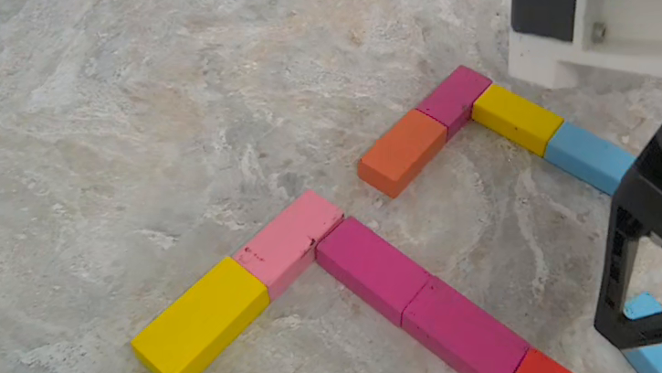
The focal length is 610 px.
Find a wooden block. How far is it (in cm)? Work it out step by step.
Position in the image: (200, 325)
Opposite edges: (179, 298), (226, 346)
Size in pixels = sqrt((226 - 179)^2 + (346 - 298)^2) = 67 px
Actual size ≈ 3.4 cm
Depth = focal length * actual size / size in pixels = 610 * 3.4 / 67 = 31.0 cm
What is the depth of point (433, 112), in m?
0.42
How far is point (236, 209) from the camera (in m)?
0.37
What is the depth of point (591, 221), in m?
0.38
